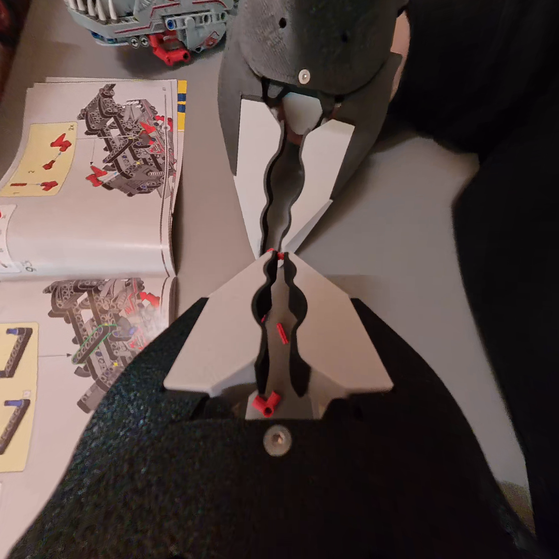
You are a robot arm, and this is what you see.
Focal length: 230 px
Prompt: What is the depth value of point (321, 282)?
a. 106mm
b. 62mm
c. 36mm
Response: a

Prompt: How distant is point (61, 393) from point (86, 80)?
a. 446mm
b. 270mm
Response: b

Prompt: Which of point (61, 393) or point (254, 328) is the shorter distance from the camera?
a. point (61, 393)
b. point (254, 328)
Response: b

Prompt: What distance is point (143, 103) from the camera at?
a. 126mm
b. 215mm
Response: b

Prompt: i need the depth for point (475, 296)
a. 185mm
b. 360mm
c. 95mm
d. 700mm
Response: a

